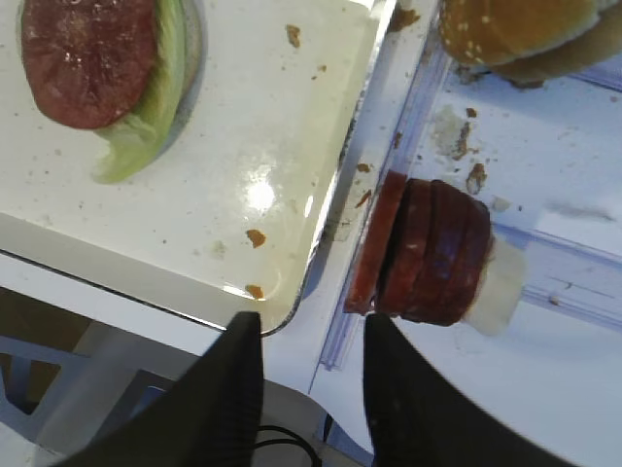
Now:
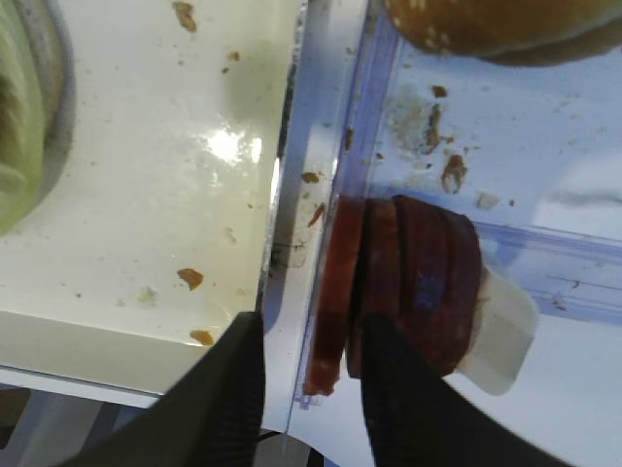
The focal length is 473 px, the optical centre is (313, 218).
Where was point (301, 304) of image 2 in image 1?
[339, 274]
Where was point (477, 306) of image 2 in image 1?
[484, 265]
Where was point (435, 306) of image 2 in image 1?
[451, 255]
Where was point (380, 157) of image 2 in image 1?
[420, 158]
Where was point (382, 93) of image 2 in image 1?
[428, 109]
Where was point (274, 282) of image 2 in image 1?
[321, 251]
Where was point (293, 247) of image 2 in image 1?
[341, 224]
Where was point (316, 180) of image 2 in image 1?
[367, 170]
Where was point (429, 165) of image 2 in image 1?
[457, 170]
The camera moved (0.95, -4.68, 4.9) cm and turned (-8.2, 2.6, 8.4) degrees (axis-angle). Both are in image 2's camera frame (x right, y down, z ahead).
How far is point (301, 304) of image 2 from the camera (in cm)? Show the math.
Match in image 1: (339, 274)
Lens distortion: small
Corrected for the turn = (339, 274) rotated by (8.2, -2.6, -8.4) degrees = (320, 203)
Parallax in y = 203 − 304 = -101 px
Pixels from centre = 203 − 218 = -15 px
Depth = (focal length × move down − pixels from centre × move ahead) ÷ parallax = (473 × (-4.68) − (-15) × 4.9) ÷ (-101) = (-2213.64 − (-73.5)) ÷ (-101) = -2140.14 ÷ (-101) = 21.2 cm
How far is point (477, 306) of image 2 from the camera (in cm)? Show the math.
Match in image 1: (484, 265)
Lens distortion: small
Corrected for the turn = (484, 265) rotated by (8.2, -2.6, -8.4) degrees = (460, 174)
Parallax in y = 174 − 306 = -132 px
Pixels from centre = 174 − 218 = -44 px
Depth = (focal length × move down − pixels from centre × move ahead) ÷ parallax = (473 × (-4.68) − (-44) × 4.9) ÷ (-132) = (-2213.64 − (-215.6)) ÷ (-132) = -1998.04 ÷ (-132) = 15.1 cm
